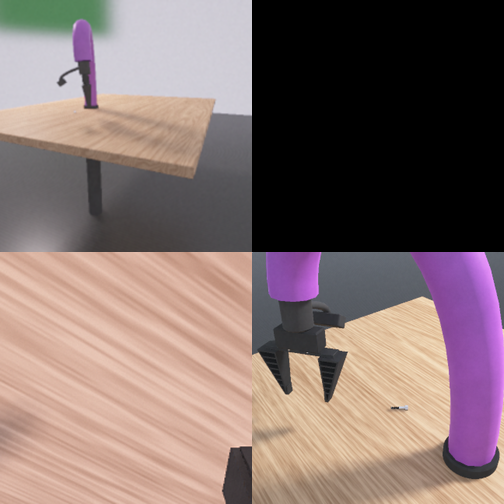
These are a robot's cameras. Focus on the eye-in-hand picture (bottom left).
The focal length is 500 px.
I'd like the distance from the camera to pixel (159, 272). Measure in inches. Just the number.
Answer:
6.4
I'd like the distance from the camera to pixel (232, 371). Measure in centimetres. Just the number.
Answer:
19.1
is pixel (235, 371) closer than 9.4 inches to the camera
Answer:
yep
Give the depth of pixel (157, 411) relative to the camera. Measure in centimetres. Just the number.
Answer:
20.1
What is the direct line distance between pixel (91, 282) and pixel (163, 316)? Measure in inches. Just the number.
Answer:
1.1
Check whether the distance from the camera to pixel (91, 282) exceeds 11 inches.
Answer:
nope
